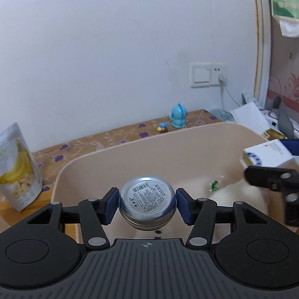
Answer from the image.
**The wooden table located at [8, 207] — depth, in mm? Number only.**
280

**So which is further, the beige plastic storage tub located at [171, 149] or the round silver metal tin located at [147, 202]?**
beige plastic storage tub

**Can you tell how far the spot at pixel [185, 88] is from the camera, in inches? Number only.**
22.1

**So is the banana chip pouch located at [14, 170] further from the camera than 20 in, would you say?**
No

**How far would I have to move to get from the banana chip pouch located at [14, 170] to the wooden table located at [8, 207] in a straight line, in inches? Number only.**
4.4

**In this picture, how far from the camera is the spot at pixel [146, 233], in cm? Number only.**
22.2

